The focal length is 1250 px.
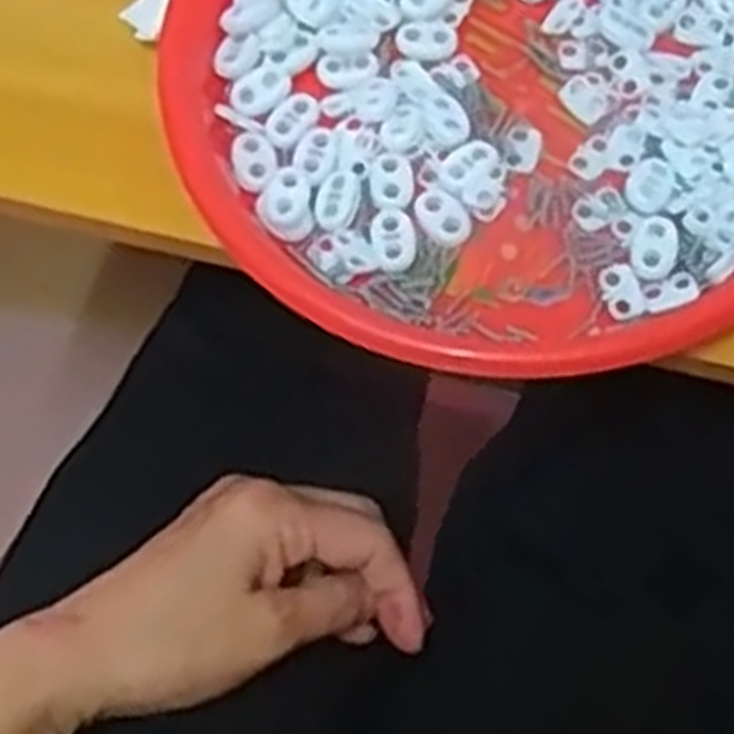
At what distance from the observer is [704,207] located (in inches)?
16.08

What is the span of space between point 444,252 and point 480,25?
9.3cm

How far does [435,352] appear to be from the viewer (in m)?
0.39

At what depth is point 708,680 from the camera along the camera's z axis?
48.1cm

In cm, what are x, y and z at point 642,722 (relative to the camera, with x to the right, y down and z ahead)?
(10.6, 13.6, 48.5)

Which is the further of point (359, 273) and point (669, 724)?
point (669, 724)

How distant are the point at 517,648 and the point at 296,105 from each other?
9.11 inches

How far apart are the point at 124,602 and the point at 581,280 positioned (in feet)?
0.59

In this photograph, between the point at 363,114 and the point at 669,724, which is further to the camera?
the point at 669,724

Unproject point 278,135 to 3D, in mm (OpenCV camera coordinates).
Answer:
(-31, -81, 432)

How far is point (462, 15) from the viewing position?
449 mm

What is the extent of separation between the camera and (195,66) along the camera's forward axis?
0.44 meters

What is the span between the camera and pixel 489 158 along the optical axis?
16.55 inches

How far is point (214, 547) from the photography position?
42.5 cm

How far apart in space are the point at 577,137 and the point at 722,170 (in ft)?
0.17

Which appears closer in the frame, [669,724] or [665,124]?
[665,124]

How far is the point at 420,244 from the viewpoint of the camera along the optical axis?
0.42 m

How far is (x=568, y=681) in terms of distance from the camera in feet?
1.64

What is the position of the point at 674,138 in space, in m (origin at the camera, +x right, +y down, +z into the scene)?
(0.106, -0.078, 0.420)

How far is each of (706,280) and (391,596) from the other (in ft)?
0.52

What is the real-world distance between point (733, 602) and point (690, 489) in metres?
0.05
